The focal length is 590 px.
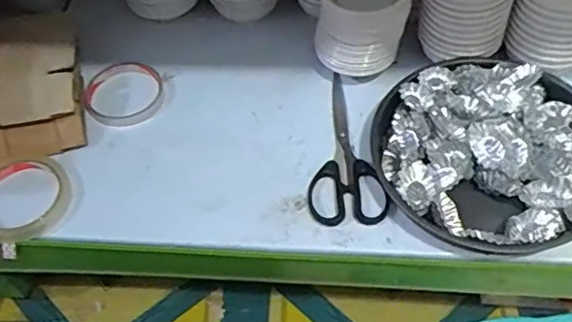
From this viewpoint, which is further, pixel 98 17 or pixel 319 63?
pixel 98 17

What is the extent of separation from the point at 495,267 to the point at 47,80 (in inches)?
18.35

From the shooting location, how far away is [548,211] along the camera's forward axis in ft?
1.70

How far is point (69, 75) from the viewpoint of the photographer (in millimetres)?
593

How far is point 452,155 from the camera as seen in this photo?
0.55 metres

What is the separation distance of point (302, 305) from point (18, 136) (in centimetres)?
34.1

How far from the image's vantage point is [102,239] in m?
0.54

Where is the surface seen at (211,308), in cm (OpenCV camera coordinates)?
(-8.0, 16.0, 63.4)

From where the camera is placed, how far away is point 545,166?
535mm

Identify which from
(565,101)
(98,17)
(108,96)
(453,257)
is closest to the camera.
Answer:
(453,257)

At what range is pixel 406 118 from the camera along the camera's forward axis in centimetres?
57.5

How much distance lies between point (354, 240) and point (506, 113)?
0.19 meters

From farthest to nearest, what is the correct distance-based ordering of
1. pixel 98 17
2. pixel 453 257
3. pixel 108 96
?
pixel 98 17
pixel 108 96
pixel 453 257

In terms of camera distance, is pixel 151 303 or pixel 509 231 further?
pixel 151 303

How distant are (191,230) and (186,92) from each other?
7.02 inches

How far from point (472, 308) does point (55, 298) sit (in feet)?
1.49

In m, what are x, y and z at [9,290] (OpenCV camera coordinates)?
(-0.300, 0.141, 0.635)

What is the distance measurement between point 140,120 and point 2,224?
6.56 inches

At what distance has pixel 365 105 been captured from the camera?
2.035 ft

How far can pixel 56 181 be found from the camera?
22.66 inches

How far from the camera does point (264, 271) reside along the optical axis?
1.770 ft

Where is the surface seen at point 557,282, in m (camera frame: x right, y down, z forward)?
(0.243, 0.109, 0.523)

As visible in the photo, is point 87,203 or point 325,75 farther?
point 325,75
